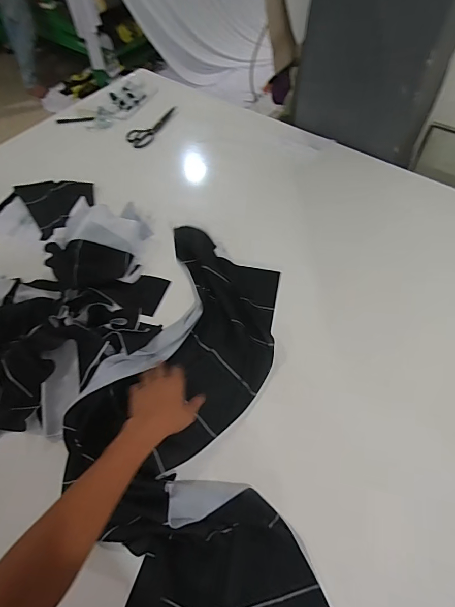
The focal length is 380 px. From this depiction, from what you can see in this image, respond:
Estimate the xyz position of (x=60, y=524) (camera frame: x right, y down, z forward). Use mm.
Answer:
(-177, 234, 398)

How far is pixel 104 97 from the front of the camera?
48.66 inches

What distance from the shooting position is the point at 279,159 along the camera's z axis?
106.0 centimetres

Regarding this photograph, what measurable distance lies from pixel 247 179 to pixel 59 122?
65.9 cm

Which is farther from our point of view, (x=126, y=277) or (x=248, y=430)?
(x=126, y=277)

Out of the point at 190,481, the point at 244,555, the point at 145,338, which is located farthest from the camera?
the point at 145,338

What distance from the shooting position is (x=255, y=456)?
61.3 centimetres

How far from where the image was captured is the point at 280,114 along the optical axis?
4.483 ft

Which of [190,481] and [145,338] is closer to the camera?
[190,481]

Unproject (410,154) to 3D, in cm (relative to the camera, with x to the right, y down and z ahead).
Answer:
(55.5, -45.1, 114.1)

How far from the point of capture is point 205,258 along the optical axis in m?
0.827

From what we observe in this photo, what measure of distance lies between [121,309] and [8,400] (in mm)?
256

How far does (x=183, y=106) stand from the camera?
1.240 meters

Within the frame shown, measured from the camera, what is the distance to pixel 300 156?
41.52 inches

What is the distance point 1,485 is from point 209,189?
0.793 meters

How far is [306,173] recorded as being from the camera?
1024 millimetres

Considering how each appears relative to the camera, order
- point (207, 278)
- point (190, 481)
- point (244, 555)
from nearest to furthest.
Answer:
1. point (244, 555)
2. point (190, 481)
3. point (207, 278)

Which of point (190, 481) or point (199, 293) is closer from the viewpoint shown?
point (190, 481)

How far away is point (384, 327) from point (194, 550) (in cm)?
52.7

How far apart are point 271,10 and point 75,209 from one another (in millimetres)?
657

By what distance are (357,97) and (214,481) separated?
0.969m

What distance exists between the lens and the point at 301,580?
0.513 m

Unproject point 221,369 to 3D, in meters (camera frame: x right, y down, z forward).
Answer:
(-0.011, 0.121, 0.686)
